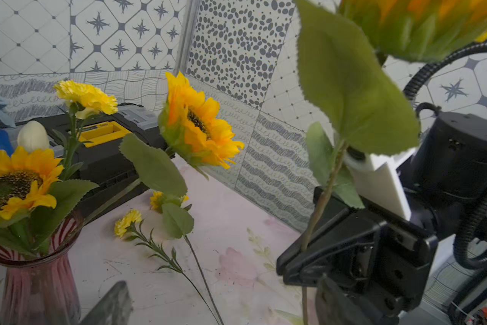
To drag the yellow bloom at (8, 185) toward the centre of the photo, which way should it be pulled, left or right?
=> right
Would moving the gripper right in the camera's view bring it closer to the yellow bloom?
=> no
